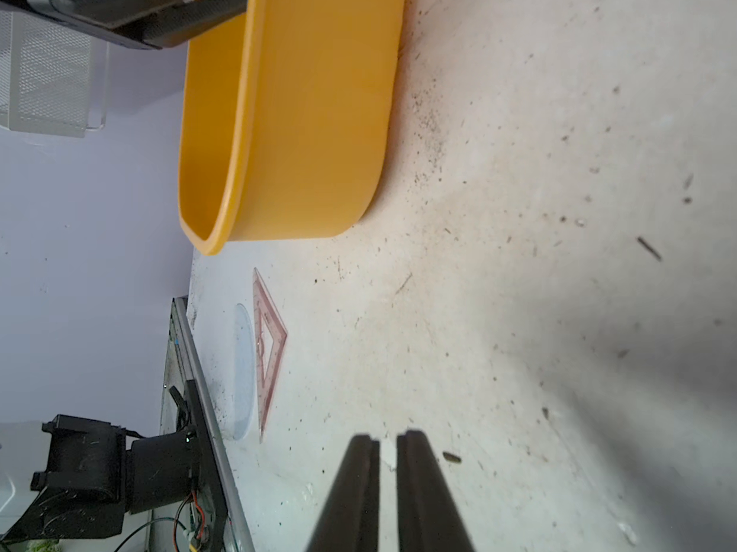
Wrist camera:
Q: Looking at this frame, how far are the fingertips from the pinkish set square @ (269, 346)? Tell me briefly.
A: 213 millimeters away.
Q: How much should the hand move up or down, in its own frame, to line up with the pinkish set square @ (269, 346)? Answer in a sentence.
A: Shift 113 millimeters down.
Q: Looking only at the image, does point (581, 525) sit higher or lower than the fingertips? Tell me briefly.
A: Point (581, 525) is lower in the image.
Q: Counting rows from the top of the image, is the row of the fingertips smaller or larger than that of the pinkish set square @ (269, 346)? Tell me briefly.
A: The row number is larger for the fingertips.
